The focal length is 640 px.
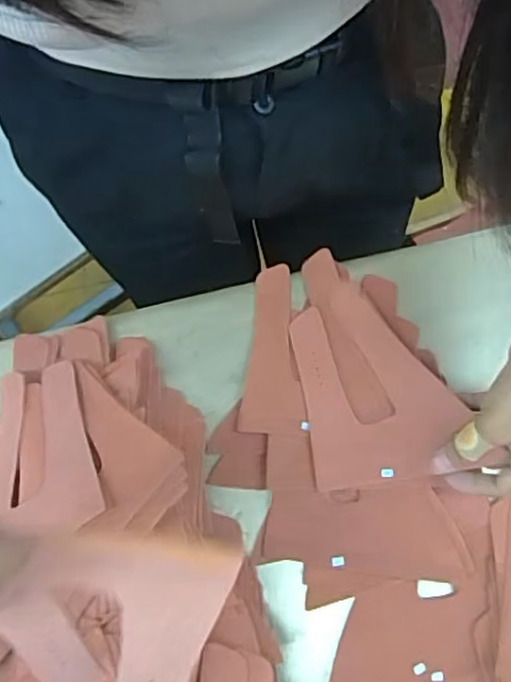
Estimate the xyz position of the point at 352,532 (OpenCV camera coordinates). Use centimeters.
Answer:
(7.6, 14.5, 48.9)

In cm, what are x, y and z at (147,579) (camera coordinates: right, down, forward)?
(-4.2, 9.5, 26.6)

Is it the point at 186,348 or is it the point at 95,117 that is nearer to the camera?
the point at 95,117

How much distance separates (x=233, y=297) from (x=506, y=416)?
25.5 centimetres

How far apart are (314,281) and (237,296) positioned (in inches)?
2.67

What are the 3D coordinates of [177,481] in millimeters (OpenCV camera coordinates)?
(-51, 95, 447)

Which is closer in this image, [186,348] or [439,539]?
[439,539]

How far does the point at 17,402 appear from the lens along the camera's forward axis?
1.735 ft

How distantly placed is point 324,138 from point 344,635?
1.185ft

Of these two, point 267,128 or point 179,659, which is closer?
point 179,659

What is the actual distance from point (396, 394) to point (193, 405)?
0.166 metres

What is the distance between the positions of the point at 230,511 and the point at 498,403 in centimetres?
22.4

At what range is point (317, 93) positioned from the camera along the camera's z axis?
420 mm

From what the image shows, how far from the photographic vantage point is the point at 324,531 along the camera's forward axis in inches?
19.40

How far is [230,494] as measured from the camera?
0.513 metres

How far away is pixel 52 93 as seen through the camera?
17.10 inches

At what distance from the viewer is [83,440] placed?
1.580 feet

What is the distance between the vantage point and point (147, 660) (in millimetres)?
283

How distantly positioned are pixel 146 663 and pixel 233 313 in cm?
31.9

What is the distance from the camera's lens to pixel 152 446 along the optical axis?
18.28 inches

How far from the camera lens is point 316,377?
0.520m

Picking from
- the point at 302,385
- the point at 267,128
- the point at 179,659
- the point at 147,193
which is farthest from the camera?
the point at 302,385

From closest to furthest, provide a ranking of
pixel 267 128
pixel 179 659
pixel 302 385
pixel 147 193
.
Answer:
pixel 179 659, pixel 267 128, pixel 147 193, pixel 302 385
